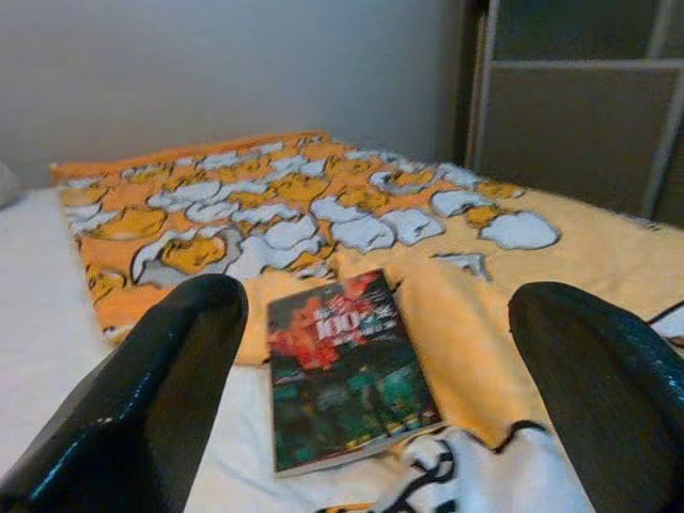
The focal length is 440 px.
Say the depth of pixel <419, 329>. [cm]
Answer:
39.7 cm
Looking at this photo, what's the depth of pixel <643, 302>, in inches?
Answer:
19.6 in
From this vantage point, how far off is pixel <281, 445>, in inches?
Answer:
14.0 in
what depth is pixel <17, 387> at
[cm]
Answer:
44.1 cm
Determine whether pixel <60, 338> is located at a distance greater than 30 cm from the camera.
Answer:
yes
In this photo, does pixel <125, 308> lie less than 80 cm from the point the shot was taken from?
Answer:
yes
